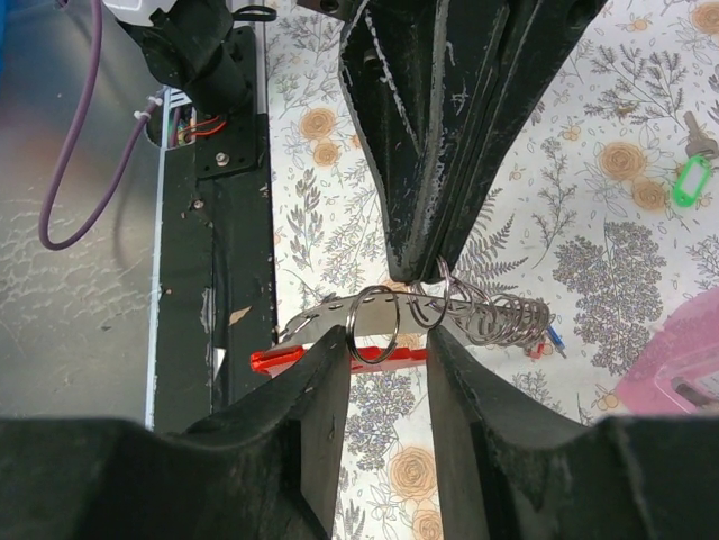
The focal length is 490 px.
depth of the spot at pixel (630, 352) 0.370 m
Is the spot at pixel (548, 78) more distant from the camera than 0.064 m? Yes
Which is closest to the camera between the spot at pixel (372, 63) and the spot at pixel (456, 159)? The spot at pixel (456, 159)
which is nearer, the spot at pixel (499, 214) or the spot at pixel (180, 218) The spot at pixel (499, 214)
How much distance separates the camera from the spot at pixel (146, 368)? 0.473 m
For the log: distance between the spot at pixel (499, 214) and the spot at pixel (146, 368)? 0.362 m
